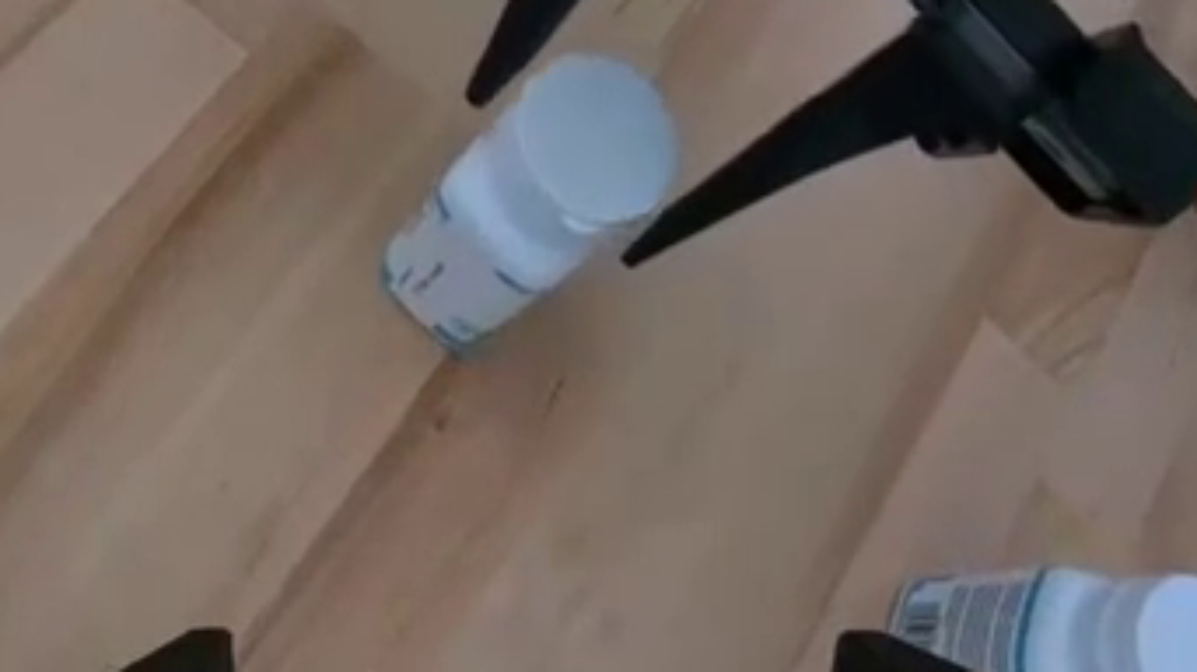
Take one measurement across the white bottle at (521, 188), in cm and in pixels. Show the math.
Actual size ≈ 3.5 cm
Edges: (477, 144), (586, 253)
Apparent size = sqrt((586 - 477)^2 + (253 - 144)^2) = 154 px
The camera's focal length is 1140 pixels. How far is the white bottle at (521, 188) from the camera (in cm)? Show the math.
Depth = focal length * actual size / apparent size = 1140 * 3.5 / 154 = 25.9 cm
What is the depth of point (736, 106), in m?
0.361
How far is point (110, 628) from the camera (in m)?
0.277
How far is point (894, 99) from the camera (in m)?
0.223
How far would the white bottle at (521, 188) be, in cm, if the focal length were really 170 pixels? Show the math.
Depth = focal length * actual size / apparent size = 170 * 3.5 / 154 = 3.9 cm
